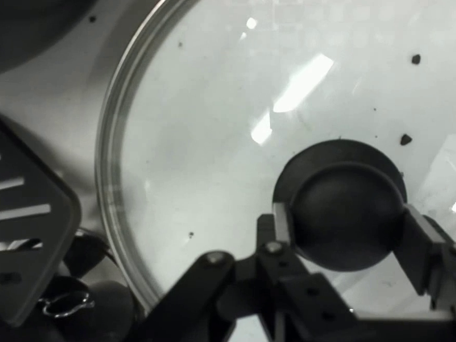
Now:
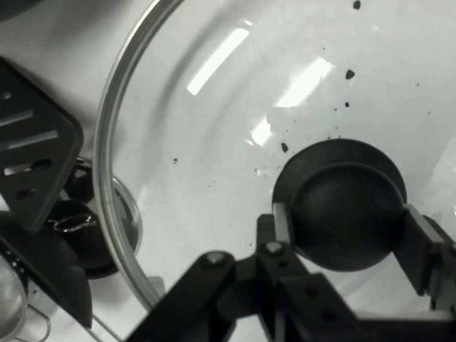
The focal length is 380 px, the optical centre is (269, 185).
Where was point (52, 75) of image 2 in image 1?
[49, 132]
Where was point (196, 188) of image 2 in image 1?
hidden
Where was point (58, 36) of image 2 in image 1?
[59, 89]
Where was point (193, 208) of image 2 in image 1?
hidden
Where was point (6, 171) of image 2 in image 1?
out of view
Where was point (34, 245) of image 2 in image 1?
[16, 340]
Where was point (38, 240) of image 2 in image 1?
[22, 333]
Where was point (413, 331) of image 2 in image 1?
on the gripper
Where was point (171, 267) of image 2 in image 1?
out of view
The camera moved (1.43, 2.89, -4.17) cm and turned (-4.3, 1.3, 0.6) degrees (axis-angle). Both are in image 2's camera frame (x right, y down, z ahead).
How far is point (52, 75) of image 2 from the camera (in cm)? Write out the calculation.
Same point in image 1: (49, 132)
Lens distortion: small
Corrected for the turn = (49, 132) rotated by (4.3, -1.3, -0.6) degrees = (34, 104)
Shift in y = 104 - 75 = 29 px
Pixels from centre = 104 - 185 = -81 px
Depth = (focal length × move down - pixels from centre × move ahead) / shift = (380 × 2.89 - (-81) × (-4.17)) / 29 = (1098.2 - 337.77) / 29 = 760.43 / 29 = 26.2 cm
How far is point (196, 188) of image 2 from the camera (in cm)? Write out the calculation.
Same point in image 1: hidden, so can't triangulate
Depth by eye ≈ 27.0 cm
